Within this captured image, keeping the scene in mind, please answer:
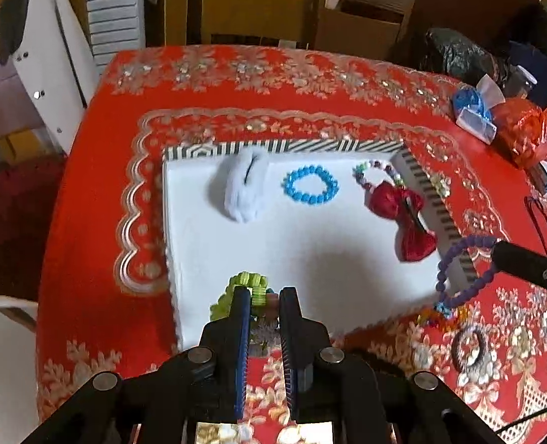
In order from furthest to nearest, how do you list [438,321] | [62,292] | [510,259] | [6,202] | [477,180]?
1. [6,202]
2. [477,180]
3. [438,321]
4. [62,292]
5. [510,259]

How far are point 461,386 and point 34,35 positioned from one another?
1.041 m

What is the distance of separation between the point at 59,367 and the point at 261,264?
0.732ft

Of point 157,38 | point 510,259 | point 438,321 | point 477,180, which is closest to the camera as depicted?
point 510,259

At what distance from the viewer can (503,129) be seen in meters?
0.519

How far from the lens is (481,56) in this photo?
0.800m

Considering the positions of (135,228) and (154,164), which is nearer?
(135,228)

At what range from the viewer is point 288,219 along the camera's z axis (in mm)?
337

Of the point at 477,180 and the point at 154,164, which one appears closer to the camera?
the point at 154,164

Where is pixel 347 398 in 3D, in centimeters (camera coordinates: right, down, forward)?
(1.8, 4.2, 6.3)

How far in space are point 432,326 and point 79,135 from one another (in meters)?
0.514

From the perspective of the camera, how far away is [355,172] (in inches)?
15.60

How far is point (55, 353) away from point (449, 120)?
768 millimetres

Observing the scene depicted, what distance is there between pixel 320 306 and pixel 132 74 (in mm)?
481

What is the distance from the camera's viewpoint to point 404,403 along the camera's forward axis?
63 millimetres

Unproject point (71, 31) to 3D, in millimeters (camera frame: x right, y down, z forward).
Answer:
(-500, -482, 532)

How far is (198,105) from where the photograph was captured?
0.426 meters

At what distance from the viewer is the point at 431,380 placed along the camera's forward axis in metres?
0.064

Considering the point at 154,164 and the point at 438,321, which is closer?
the point at 438,321

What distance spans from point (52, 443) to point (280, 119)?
45.1 cm

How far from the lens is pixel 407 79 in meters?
0.633

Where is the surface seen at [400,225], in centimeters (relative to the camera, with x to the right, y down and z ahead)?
(15.9, 0.4, 36.3)

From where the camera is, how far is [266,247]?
312mm
